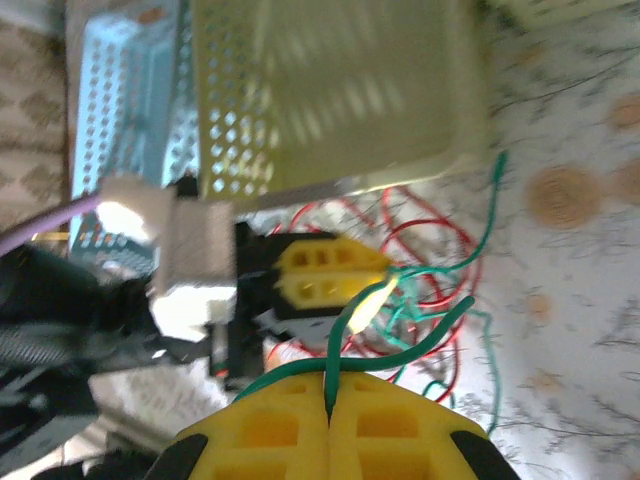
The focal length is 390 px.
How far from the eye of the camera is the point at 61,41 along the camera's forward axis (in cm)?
76.9

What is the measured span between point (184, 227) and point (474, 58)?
18.6 cm

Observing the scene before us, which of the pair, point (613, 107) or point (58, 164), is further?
point (58, 164)

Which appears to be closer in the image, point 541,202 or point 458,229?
point 541,202

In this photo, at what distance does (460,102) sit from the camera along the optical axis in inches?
7.31

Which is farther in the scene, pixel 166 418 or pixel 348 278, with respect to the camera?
pixel 166 418

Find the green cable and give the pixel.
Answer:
[425, 345]

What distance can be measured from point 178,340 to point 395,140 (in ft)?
0.668

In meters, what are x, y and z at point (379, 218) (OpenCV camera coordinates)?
(0.044, -0.017, 0.306)

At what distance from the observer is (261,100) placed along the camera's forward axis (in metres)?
0.362

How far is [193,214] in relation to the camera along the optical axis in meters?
0.149

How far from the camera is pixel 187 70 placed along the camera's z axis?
1.140ft

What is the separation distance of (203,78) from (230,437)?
1.019ft

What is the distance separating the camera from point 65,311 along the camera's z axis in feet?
0.584

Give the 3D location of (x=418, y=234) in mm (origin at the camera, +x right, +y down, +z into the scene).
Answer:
(70, -4, 287)

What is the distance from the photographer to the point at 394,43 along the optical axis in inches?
11.52

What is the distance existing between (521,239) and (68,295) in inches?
9.95

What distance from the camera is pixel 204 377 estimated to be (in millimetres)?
451
